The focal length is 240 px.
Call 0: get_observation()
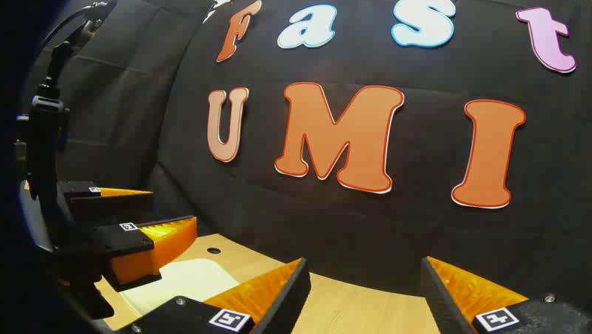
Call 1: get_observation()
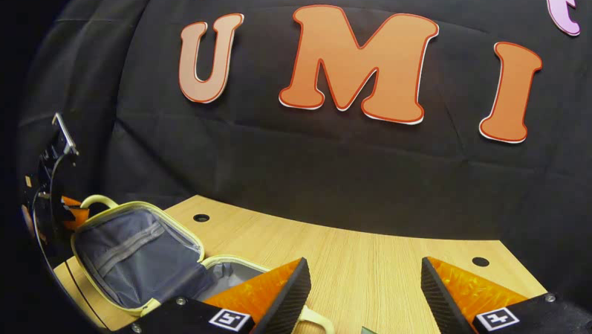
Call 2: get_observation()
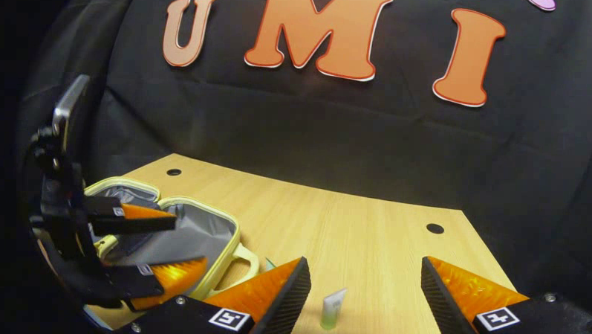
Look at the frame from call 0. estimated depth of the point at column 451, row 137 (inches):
18.1
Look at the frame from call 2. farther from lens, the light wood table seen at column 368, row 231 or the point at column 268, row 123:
point at column 268, row 123
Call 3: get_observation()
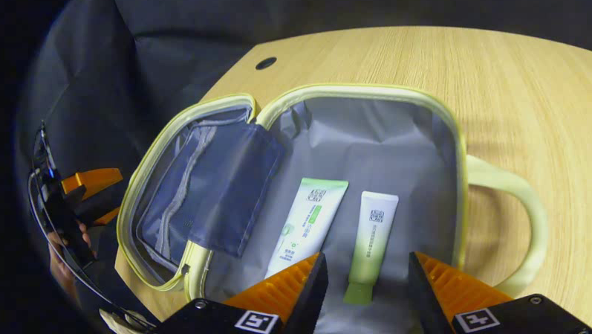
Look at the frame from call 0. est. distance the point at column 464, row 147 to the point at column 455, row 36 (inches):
13.6
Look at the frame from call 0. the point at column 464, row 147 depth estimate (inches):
17.5
